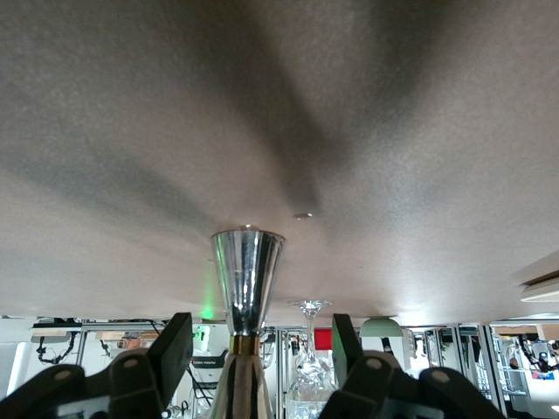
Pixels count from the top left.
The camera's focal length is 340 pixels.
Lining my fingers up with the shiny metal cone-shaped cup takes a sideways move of 0.7 cm to the left.
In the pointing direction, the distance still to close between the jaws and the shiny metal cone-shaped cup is 0.6 cm.
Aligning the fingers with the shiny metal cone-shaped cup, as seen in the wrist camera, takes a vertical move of 4.2 cm up.
